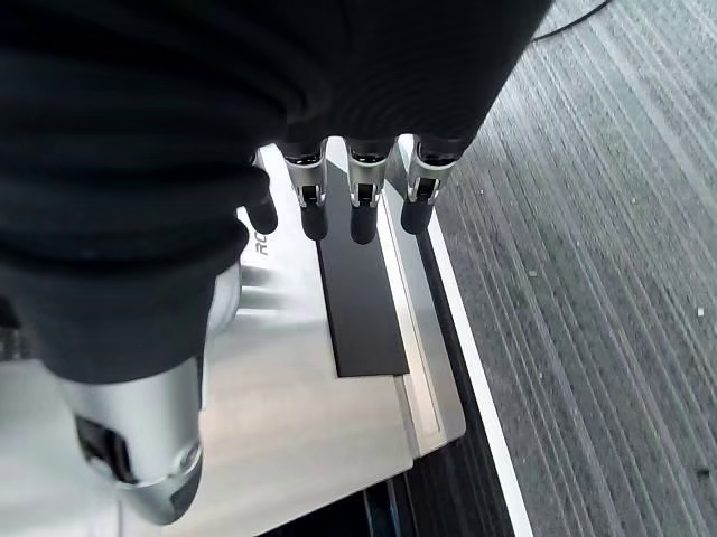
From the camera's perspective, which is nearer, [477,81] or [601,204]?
[477,81]

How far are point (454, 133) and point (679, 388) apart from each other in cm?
56.1

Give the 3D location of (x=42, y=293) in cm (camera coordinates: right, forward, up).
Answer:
(-4.0, 4.7, -0.1)

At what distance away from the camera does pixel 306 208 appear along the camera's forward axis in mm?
148

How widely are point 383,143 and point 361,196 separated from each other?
60 millimetres

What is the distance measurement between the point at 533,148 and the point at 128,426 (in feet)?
2.290

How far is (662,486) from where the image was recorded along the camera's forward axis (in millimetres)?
435

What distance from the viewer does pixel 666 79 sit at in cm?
51.1

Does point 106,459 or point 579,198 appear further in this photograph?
point 579,198

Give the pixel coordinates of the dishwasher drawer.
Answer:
[324,392]

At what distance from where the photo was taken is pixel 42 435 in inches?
4.22

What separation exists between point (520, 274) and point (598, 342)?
0.142 meters

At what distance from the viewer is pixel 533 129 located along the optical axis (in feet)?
1.987

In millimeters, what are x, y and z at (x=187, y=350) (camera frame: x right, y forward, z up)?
(-28, 65, -12)

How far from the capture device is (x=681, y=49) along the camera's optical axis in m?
0.506

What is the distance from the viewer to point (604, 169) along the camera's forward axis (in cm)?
53.6

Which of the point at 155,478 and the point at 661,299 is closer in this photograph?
the point at 155,478

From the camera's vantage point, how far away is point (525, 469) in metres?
0.515
